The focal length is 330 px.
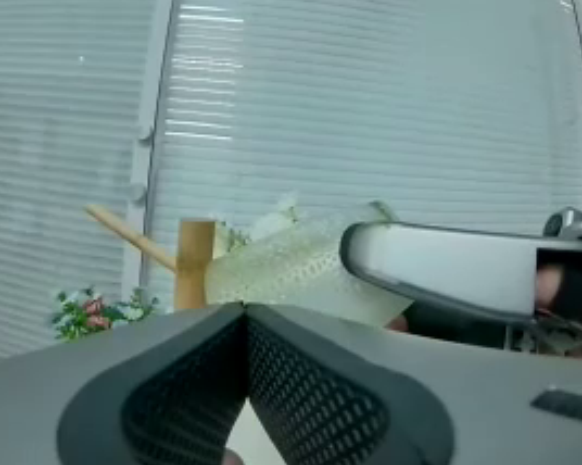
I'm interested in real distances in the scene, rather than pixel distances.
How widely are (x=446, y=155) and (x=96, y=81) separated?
2.304 feet

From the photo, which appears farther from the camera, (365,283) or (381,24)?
(381,24)

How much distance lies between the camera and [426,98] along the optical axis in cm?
60.7

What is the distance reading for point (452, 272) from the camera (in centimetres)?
12.4

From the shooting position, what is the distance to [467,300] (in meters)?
0.12

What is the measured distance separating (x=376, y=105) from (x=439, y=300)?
0.55 meters

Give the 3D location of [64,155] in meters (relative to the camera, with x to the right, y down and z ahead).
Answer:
(-0.414, -0.121, 0.504)

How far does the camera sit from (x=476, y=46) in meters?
0.61

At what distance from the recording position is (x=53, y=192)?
0.51 metres

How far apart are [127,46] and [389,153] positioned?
0.55m

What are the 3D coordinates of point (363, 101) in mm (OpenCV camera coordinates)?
(145, -244, 587)

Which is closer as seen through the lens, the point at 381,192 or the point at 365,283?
the point at 365,283

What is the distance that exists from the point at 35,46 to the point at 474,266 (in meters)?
0.75

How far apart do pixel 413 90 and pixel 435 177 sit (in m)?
0.18

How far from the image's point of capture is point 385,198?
2.052ft

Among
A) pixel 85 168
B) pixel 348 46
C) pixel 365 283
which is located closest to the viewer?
pixel 365 283

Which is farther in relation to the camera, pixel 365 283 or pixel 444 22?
pixel 444 22

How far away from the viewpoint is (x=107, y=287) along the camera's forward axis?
55.6 centimetres

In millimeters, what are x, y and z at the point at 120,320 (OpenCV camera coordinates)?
(-241, 138, 451)

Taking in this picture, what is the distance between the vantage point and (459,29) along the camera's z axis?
0.60 m

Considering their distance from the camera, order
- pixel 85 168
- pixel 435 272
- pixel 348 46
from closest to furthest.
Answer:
1. pixel 435 272
2. pixel 85 168
3. pixel 348 46

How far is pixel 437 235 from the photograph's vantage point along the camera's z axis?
0.13 meters

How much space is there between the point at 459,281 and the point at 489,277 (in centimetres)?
1.2
